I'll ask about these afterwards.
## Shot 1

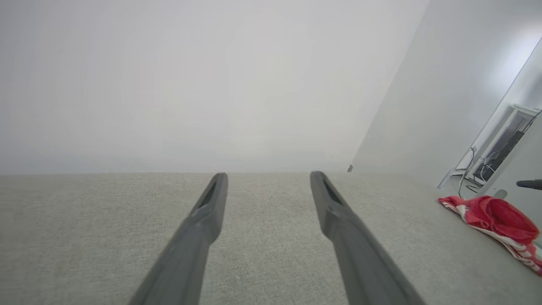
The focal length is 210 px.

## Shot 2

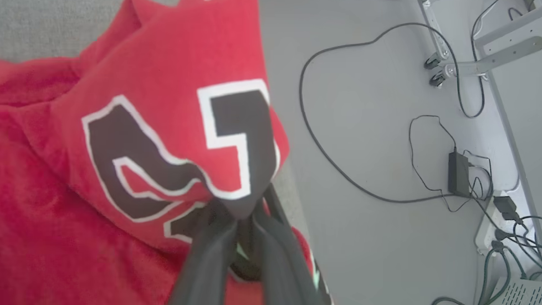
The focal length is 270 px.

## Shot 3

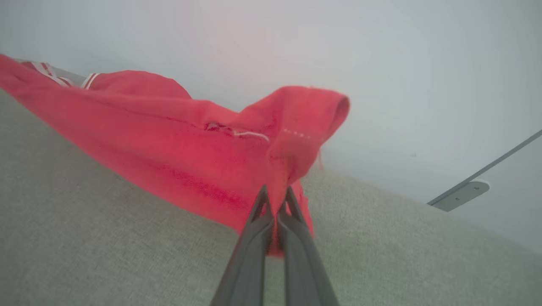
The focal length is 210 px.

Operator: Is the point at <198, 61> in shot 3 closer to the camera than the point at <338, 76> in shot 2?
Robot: Yes.
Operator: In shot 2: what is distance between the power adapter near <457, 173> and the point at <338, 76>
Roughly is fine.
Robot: Around 443 mm.
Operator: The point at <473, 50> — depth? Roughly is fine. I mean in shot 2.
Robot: Around 1036 mm.
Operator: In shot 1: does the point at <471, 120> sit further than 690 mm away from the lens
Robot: Yes.
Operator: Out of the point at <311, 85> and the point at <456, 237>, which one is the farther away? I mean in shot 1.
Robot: The point at <311, 85>.
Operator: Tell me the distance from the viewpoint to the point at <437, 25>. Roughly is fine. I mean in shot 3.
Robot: Around 242 mm.
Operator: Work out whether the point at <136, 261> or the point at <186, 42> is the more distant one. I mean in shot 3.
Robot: The point at <186, 42>.
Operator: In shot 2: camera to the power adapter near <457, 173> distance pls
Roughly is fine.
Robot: Around 835 mm.
